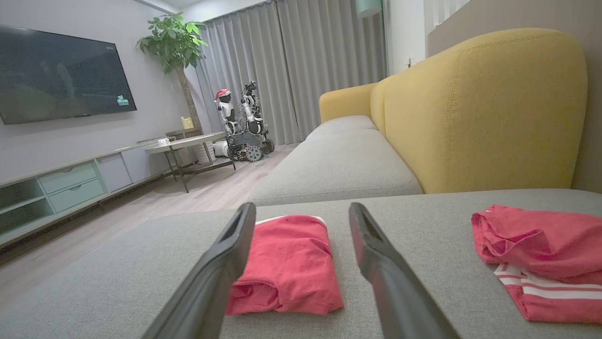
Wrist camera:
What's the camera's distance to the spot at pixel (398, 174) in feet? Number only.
2.4
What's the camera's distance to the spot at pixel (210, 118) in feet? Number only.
13.9
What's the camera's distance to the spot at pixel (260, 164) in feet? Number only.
9.2
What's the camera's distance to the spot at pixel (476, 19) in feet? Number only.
3.2
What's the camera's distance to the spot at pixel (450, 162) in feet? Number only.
1.9
